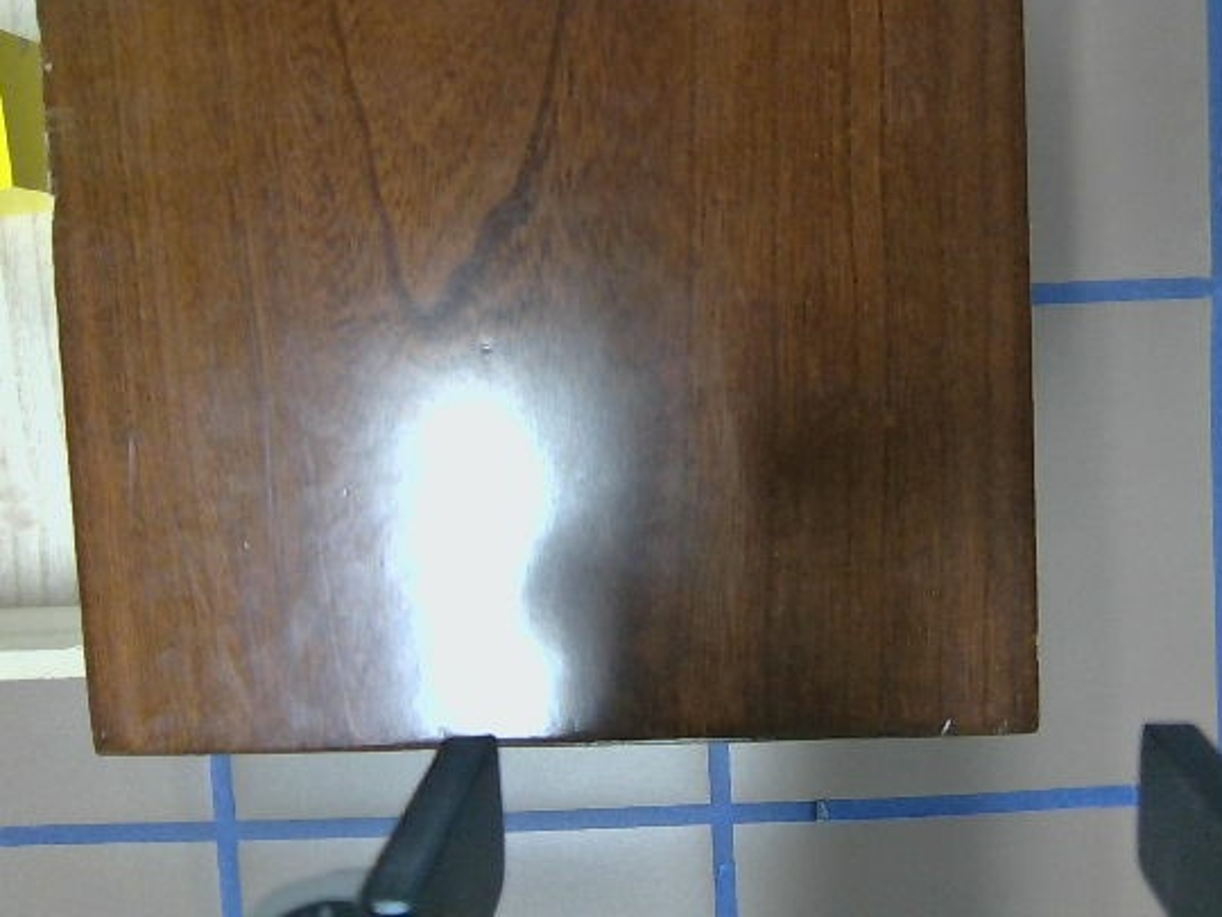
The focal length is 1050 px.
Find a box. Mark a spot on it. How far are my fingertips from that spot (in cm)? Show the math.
Where the fingertips would meet: pixel (811, 753), depth ≈ 16.0 cm
Box: pixel (544, 284), depth ≈ 28.1 cm
Forward = object depth − fingertip depth = 28.1 − 16.0 = 12.1 cm
Right of the fingertips ≈ -6.3 cm
Down from the fingertips ≈ -8.2 cm
Total distance = √(forward² + right² + down²) = √(12.1² + (-6.3)² + (-8.2)²) = 15.9 cm
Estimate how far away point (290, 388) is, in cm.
28.4
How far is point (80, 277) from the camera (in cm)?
28.3
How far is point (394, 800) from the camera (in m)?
0.511
